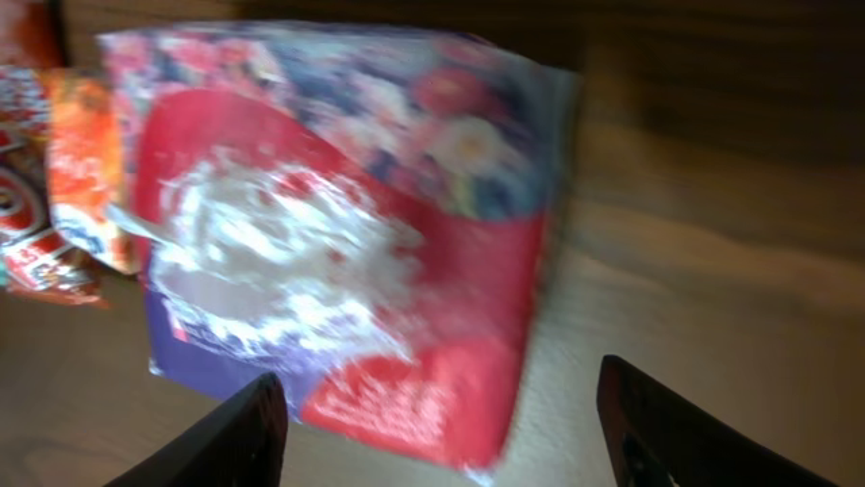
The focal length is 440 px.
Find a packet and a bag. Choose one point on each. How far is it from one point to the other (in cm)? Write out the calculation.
Packet: pixel (85, 160), depth ≈ 16.3 cm
Bag: pixel (343, 148), depth ≈ 10.3 cm
Gap in the image plane ≈ 11.0 cm
Depth gap = 16.3 - 10.3 = 6.0 cm
Total distance = sqrt(gap in the image plane^2 + depth gap^2) = sqrt(11.0^2 + 6.0^2) = 12.5 cm
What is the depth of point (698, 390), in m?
0.151
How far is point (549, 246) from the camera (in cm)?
15.3
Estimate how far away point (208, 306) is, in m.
0.125
